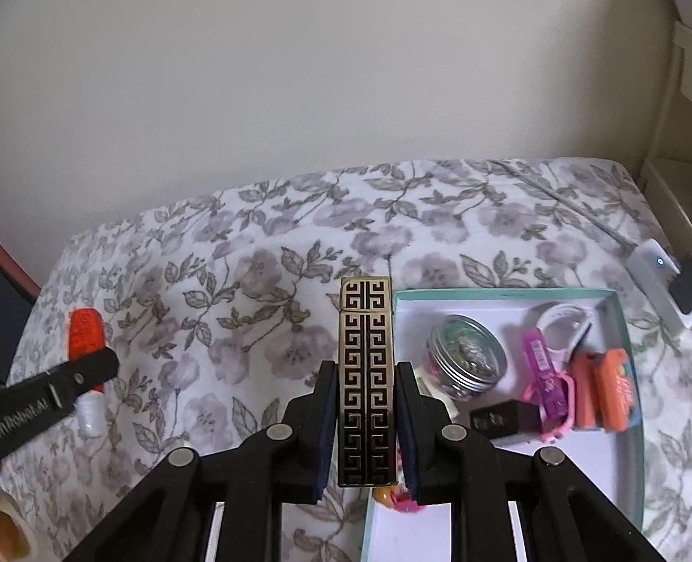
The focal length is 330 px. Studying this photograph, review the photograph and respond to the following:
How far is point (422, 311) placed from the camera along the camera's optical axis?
12.35 inches

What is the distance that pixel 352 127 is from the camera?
44.6 centimetres

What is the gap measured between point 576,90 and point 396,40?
276mm

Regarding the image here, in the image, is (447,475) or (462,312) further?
(462,312)

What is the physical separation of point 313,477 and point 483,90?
1.580 ft

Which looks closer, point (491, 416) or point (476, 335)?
point (491, 416)

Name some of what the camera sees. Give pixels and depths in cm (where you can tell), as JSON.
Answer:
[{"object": "blue light", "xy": [660, 261]}, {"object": "dark small block", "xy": [502, 417], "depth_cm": 18.9}, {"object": "clear lid", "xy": [467, 354]}]

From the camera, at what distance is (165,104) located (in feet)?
1.40

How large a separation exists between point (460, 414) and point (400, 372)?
0.16m

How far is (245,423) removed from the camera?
29.3 cm

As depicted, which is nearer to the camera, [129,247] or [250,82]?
[250,82]

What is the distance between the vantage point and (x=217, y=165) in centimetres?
52.2

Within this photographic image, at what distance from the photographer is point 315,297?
1.176 ft

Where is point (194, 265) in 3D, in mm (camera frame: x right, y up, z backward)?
(-223, 23, -444)

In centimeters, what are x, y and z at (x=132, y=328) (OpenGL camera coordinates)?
(-31.9, -6.8, -40.7)

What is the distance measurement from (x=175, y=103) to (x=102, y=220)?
42.8 centimetres

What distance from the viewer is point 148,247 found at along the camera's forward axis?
510mm

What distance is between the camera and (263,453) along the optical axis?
6.9 centimetres
